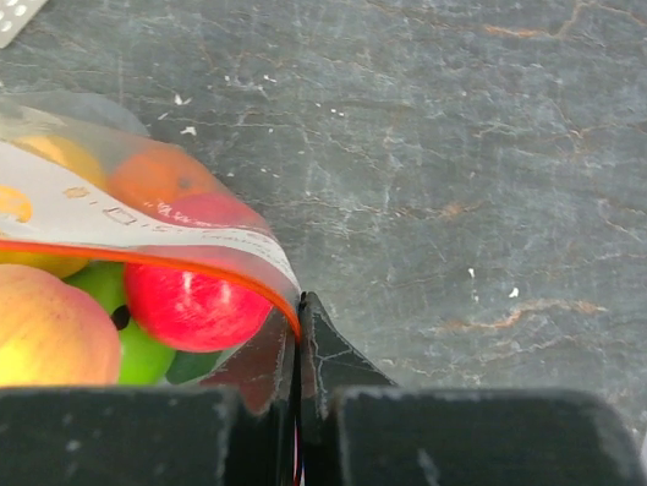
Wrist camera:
Is point (442, 326) in front of point (138, 29), as seen from the camera? Format: JSON
Answer:
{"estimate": false}
I'm wondering how far point (431, 135) is from point (226, 376). Give it in centimetres. Format: JSON
Answer:
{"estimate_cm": 37.1}
From the viewpoint of this shot, is point (453, 93) under 19 centimetres away? Format: JSON
Answer:
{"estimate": false}
Camera-to-point (641, 420) range, in centimetres? Format: JSON
Answer:
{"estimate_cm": 47.1}
Camera-to-point (415, 279) range, in centimetres? Format: JSON
Answer:
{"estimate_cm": 41.4}
Estimate how far from the lens point (226, 376) is. Give it in centimetres. Format: JSON
Answer:
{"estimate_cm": 8.3}
Distance of point (431, 135) from the lens, in centimetres? Format: JSON
Answer:
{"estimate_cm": 41.8}
need distance point (138, 29) to point (442, 326)
Give it in centimetres. Format: JSON
Answer:
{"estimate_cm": 34.5}
